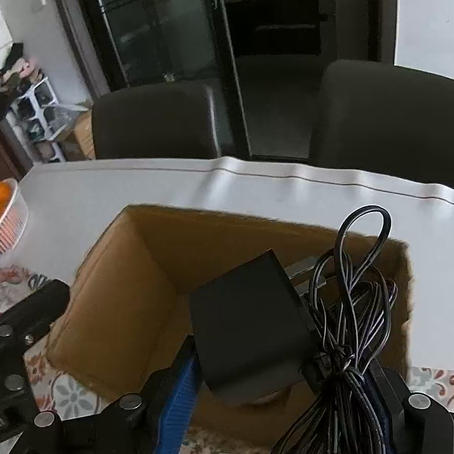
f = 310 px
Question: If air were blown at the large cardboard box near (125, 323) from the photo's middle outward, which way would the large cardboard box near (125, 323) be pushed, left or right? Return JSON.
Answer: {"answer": "left"}

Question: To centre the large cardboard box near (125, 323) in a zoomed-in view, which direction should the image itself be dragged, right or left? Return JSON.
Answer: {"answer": "right"}

